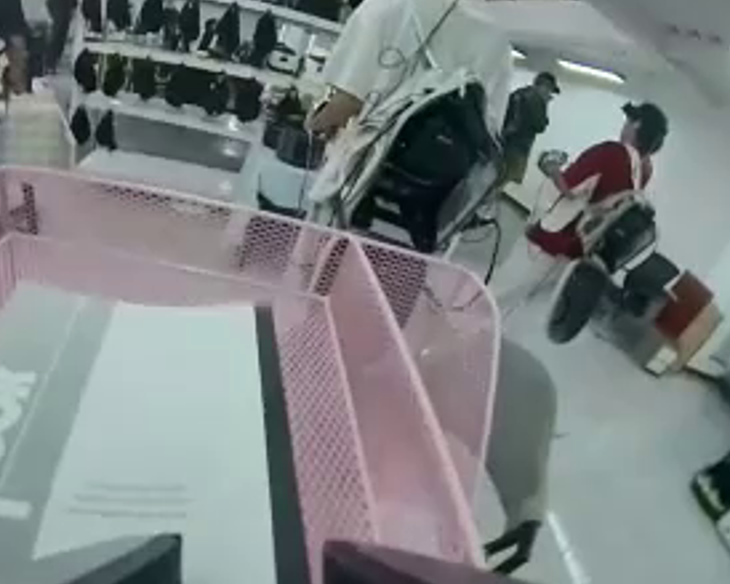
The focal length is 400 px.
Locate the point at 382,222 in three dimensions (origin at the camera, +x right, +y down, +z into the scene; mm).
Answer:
(48, -183, 1088)

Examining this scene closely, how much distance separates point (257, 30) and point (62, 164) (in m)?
1.45

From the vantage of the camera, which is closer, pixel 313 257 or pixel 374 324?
pixel 374 324

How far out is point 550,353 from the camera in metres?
3.19

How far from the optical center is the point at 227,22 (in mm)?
2191

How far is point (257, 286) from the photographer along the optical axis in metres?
0.24

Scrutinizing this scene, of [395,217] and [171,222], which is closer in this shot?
[171,222]

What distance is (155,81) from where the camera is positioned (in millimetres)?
2255

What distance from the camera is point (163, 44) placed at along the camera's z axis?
2.15 meters

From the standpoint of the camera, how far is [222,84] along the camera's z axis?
7.909 feet

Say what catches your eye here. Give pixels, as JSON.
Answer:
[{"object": "mesh wall", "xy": [361, 390]}, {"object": "notebook", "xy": [139, 468]}]

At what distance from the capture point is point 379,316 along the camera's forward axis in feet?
0.65

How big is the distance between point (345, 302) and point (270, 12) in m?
2.70

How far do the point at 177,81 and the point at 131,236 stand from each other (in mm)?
2690

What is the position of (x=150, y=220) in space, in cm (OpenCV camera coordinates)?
(-12.5, -4.7, 21.7)

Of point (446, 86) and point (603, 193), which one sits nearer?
point (446, 86)

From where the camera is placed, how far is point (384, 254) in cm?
26.8

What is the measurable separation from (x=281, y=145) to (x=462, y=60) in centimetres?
144.5
